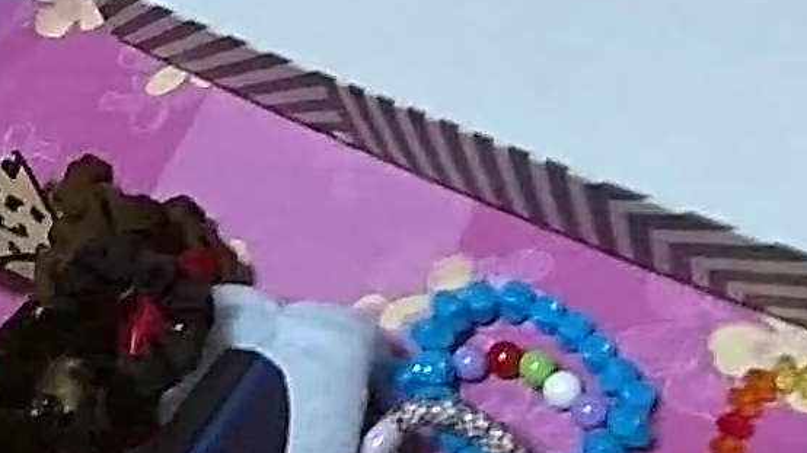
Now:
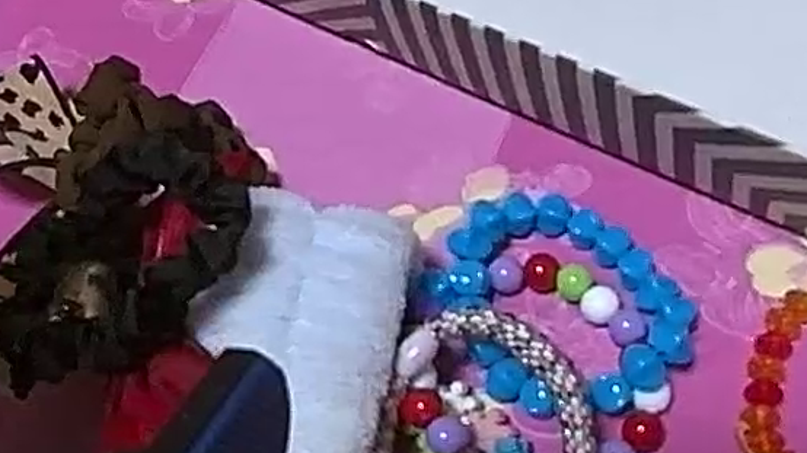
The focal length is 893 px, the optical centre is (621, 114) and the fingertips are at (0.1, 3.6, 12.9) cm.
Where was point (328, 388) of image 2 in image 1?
out of view
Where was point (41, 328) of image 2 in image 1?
[21, 421]
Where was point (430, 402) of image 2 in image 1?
out of view
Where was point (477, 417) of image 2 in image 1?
out of view
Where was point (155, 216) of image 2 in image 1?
[127, 313]
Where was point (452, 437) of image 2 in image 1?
out of view
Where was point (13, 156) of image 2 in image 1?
out of view
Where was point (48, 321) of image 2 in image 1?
[28, 414]
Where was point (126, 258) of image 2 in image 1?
[100, 354]
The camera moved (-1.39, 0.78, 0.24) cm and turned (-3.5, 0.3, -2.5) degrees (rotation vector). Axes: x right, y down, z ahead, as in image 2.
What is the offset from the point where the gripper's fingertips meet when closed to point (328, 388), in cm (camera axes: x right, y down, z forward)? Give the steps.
In image 1: out of view, so can't triangulate
Depth: about 17.3 cm
Right of the camera: about -6.1 cm
Down from the camera: about 5.7 cm
From the fingertips = (right, down, depth) - fingertips = (-6.1, 5.7, 17.3) - (0.1, 3.6, 12.9) = (-6.2, 2.1, 4.4) cm
Would the fingertips close on that exact spot? no
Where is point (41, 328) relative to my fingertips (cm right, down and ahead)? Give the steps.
In image 1: (21, 421)
Lens distortion: too large to triangulate
Depth: about 16.7 cm
Right of the camera: about -13.1 cm
Down from the camera: about 4.8 cm
From the fingertips = (right, down, depth) - fingertips = (-13.1, 4.8, 16.7) - (0.1, 3.6, 12.9) = (-13.2, 1.2, 3.8) cm
Would the fingertips close on that exact spot? no
